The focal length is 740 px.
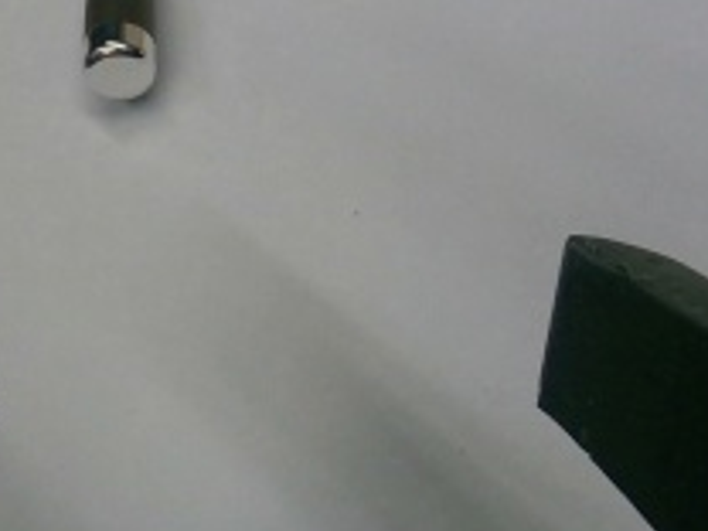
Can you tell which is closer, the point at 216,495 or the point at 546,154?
the point at 216,495

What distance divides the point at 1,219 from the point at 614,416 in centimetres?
15.0

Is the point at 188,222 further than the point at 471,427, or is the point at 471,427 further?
the point at 188,222

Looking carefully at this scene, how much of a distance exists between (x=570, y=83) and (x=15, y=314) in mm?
143

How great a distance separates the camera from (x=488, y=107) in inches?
7.36

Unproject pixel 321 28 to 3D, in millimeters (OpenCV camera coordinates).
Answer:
(-9, -64, 204)

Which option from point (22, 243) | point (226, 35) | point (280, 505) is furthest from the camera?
point (226, 35)

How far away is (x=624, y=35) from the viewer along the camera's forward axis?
0.640ft

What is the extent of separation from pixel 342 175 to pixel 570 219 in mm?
51

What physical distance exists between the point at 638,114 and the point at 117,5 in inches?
5.02

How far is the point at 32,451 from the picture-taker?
0.148m

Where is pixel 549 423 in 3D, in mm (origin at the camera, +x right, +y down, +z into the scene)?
(36, 30, 148)

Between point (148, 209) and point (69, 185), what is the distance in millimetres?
24

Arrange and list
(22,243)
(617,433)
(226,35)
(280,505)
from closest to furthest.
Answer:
(617,433) → (280,505) → (22,243) → (226,35)

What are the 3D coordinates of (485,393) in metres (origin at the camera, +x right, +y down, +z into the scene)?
(0.025, 0.025, 0.152)

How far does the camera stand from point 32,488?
0.144m

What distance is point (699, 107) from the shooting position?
0.601 feet

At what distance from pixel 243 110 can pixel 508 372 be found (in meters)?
0.093

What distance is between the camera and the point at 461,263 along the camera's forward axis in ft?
0.546

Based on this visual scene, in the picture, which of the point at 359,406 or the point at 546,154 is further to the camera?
the point at 546,154

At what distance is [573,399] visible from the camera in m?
0.099

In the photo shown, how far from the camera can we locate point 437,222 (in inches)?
6.75

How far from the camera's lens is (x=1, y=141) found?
191 millimetres
